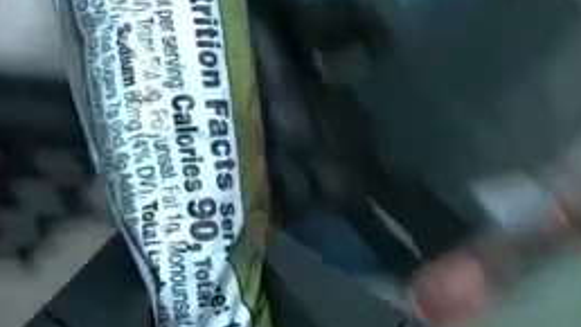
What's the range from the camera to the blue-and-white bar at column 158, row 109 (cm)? 8.2 centimetres
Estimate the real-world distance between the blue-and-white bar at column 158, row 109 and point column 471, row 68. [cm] 172.4 centimetres
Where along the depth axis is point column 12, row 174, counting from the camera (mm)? 601 millimetres
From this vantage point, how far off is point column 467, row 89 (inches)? 68.7 inches
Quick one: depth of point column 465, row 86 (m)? 1.746 metres
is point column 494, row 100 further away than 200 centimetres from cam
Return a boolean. false
